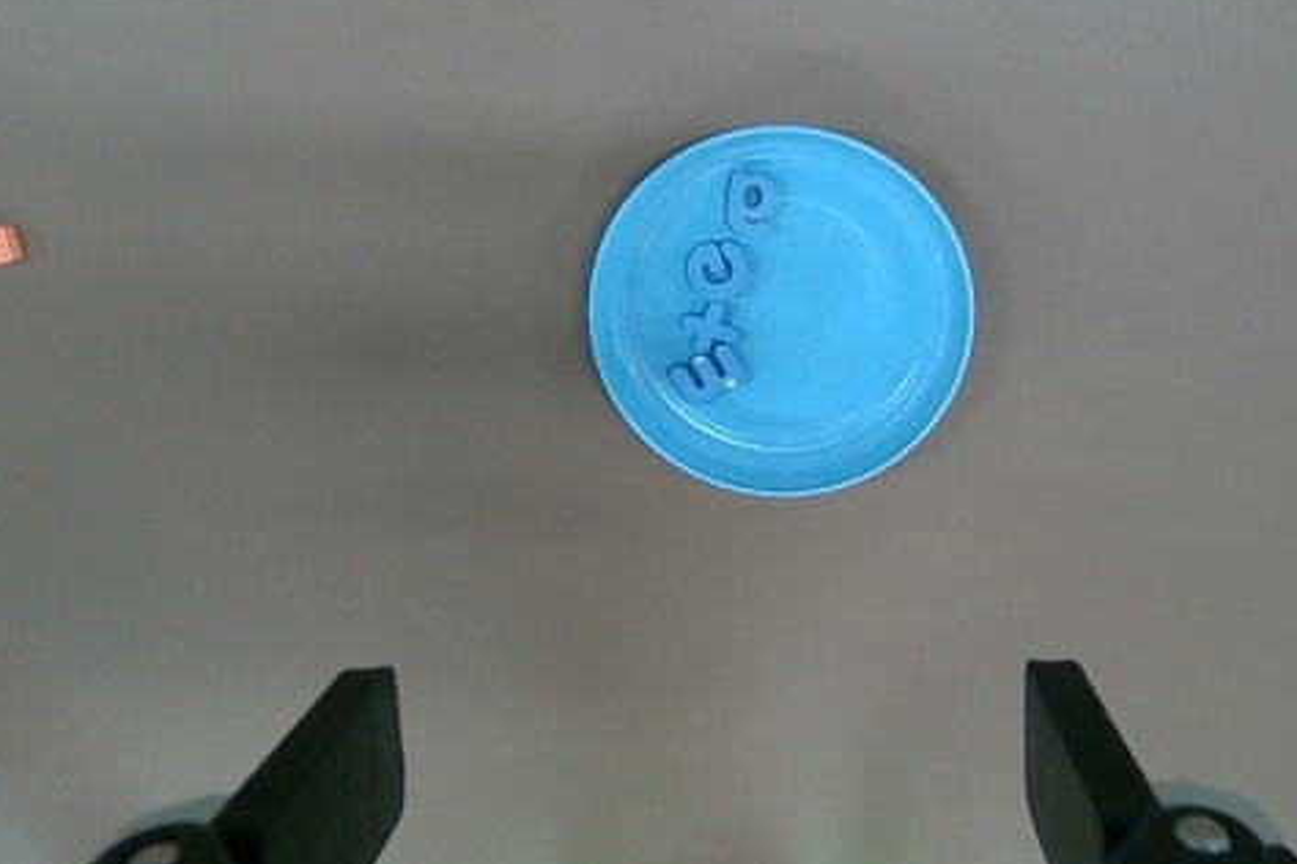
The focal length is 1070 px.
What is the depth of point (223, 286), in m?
0.574
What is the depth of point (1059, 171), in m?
0.545
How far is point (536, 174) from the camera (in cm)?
55.3
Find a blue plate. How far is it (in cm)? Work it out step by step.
Position in the image: (780, 303)
Opposite edges: (590, 311), (974, 311)
Size in the image = 974 − 590 = 384 px
True size ≈ 19.7 cm
Depth = focal length × true size ÷ size in the image = 1070 × 19.7 ÷ 384 = 54.9 cm
